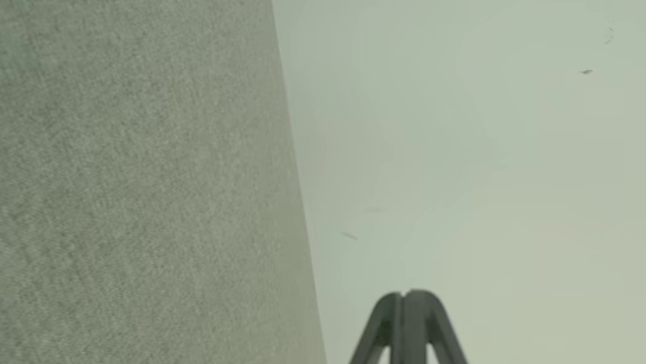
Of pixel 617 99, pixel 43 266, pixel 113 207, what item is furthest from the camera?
pixel 617 99

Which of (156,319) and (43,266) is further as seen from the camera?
(156,319)

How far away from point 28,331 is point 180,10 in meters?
0.187

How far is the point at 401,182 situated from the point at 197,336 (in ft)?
1.013

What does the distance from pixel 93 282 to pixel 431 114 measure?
0.400 metres

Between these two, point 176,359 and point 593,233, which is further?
point 593,233

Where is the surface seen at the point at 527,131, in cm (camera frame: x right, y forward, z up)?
(19.0, 53.8, 4.8)

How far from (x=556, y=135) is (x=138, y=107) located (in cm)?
39.4

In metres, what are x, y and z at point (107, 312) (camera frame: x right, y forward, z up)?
(-0.085, 0.234, -0.052)

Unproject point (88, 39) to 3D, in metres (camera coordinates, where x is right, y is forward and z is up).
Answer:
(-0.086, 0.239, 0.051)

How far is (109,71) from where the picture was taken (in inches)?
9.89

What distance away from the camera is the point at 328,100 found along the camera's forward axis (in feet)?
1.929

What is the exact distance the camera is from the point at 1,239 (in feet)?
0.612

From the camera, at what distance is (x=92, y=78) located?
239 mm

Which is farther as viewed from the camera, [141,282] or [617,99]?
[617,99]

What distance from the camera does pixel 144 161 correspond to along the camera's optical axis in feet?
0.893

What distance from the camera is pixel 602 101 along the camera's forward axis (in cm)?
51.8

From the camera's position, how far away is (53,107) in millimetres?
215

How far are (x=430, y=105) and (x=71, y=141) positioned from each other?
397 mm

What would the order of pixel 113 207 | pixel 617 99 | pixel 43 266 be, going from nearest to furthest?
1. pixel 43 266
2. pixel 113 207
3. pixel 617 99

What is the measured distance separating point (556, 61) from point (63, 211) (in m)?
0.445

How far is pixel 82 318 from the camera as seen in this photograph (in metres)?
0.219

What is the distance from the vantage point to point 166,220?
0.288 meters
